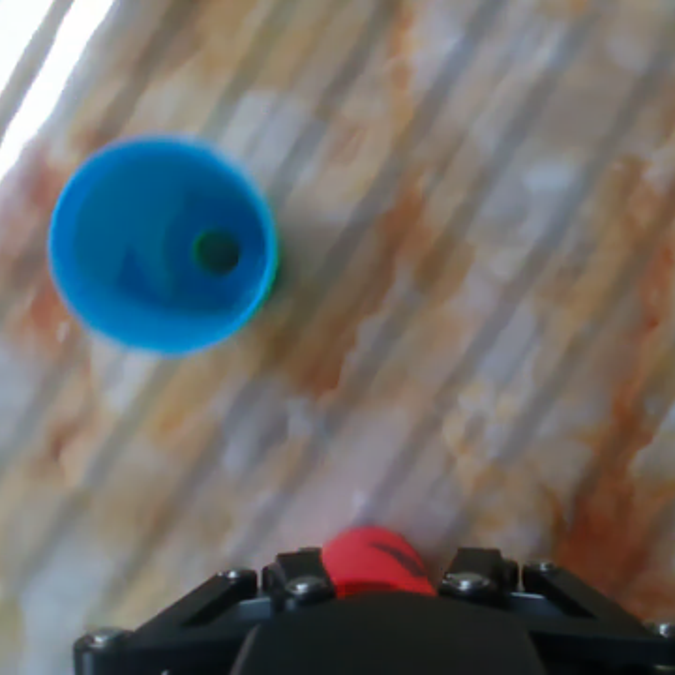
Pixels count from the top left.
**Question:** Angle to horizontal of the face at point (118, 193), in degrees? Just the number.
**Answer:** 81

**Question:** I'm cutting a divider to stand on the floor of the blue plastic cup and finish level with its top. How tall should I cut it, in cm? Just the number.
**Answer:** 9.2

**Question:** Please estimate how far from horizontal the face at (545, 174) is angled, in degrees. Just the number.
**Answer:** 0

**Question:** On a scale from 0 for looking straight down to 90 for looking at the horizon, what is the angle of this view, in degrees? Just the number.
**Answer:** 5

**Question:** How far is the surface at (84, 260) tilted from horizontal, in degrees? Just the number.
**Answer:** 83

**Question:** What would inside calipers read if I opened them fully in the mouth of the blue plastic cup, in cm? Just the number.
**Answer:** 6.7

